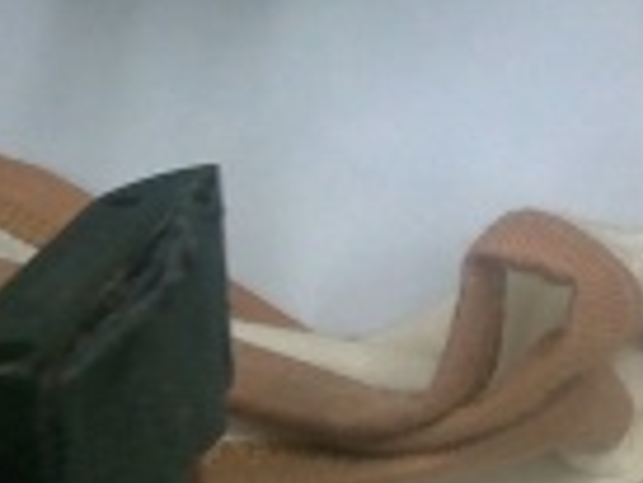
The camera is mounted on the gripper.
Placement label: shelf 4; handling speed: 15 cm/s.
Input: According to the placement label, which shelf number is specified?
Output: Shelf 4
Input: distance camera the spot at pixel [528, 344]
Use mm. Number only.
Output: 133
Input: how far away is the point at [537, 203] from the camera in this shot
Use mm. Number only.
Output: 157
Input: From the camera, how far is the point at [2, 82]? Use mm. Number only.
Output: 173
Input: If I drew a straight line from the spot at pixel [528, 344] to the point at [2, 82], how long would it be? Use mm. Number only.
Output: 96
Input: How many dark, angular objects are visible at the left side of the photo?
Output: There is one dark, angular object at the left side.
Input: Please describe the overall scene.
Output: A dark, angular object appears at the left, in front of tan, strap-like material that curves into a loop at the right. Cream-coloured material lies among the tan bands, and the background is a plain, pale bluish grey. The image is rather blurred.
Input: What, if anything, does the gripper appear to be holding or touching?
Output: Possibly the tan, strap-like material; contact is unclear.
